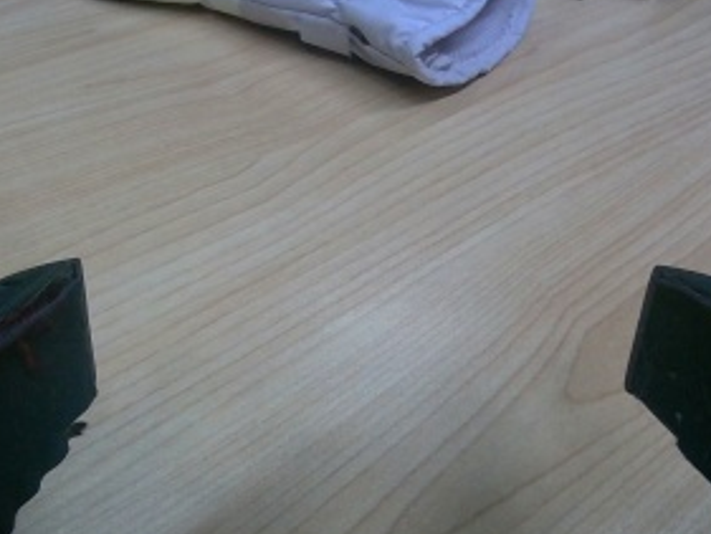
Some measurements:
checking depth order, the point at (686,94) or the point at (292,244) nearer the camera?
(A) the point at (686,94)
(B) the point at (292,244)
B
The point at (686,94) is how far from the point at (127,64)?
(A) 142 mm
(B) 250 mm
B
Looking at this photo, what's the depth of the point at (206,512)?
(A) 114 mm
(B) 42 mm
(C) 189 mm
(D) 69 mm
A
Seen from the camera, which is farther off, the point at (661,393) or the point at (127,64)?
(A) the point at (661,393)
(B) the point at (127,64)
B
